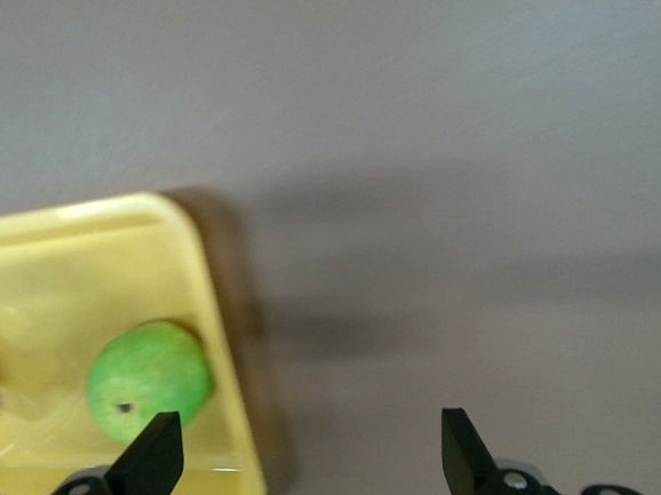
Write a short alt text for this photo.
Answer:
A robot gripper's black fingers reach toward a yellow tray holding a round green fruit on a plain grey surface.
If you measured straight from the tray near 41,268 to the point at 467,101 with a ruler, what would you get in m? Just the number.
Answer:
0.338
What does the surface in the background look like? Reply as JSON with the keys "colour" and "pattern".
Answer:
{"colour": "grey", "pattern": "plain"}
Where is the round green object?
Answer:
In the yellow tray
